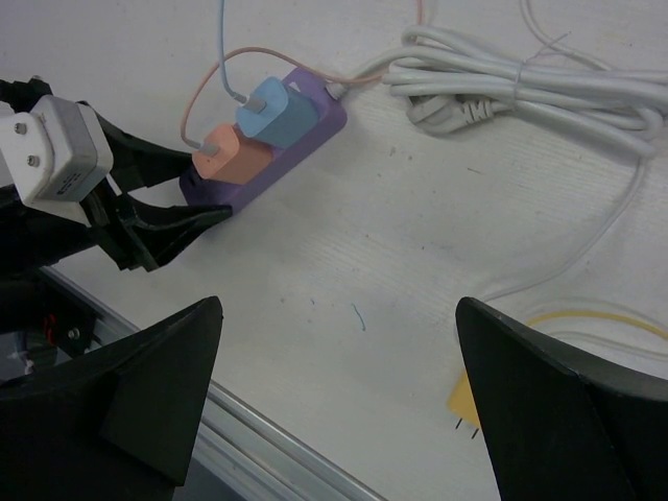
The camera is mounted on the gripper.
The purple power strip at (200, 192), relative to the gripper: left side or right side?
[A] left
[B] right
[A] left

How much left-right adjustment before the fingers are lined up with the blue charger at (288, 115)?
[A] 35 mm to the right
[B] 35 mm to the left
[B] 35 mm to the left

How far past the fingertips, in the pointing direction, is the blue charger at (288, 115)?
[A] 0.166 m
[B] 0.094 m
[A] 0.166 m

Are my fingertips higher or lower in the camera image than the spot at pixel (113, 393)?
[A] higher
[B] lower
[A] higher

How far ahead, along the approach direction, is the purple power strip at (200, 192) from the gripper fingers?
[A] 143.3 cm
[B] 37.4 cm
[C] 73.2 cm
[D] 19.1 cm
[D] 19.1 cm

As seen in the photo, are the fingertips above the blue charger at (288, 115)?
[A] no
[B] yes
[A] no

